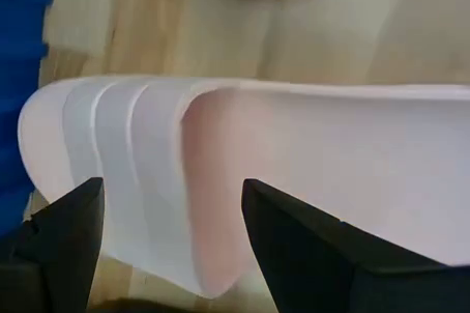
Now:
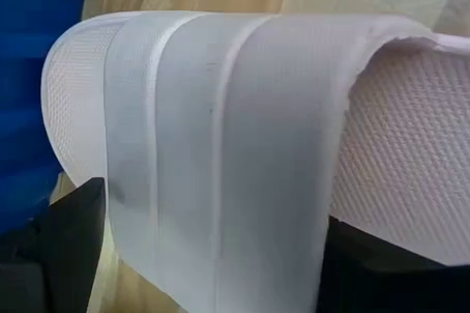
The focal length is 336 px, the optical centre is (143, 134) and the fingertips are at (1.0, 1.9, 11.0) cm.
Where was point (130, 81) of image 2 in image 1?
[80, 124]
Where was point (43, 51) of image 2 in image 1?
[12, 108]
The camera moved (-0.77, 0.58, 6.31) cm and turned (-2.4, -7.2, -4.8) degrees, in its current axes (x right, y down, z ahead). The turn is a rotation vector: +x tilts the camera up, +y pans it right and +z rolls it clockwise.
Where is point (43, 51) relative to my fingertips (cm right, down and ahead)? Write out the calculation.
In image 1: (12, 108)
Lens distortion: small
With the camera's turn undone = (12, 108) rotated by (2.4, 7.2, 4.8) degrees = (61, 86)
Disparity in y = 86 - 51 = 35 px
Pixels from centre = 86 - 134 = -48 px
Depth = (focal length * move down - pixels from centre * move ahead) / disparity = (336 * 0.58 - (-48) * 6.31) / 35 = (194.88 - (-302.88)) / 35 = 497.76 / 35 = 14.2 cm
Right of the camera = (x - centre x) * depth / focal length = (43 - 143) * 14.2 / 336 = -4.2 cm
Down from the camera = (y - centre y) * depth / focal length = (51 - 134) * 14.2 / 336 = -3.5 cm
From the fingertips = (right, down, depth) - fingertips = (-4.2, -3.5, 14.2) - (1.0, 1.9, 11.0) = (-5.2, -5.4, 3.2) cm
Is that point where the fingertips would close? no
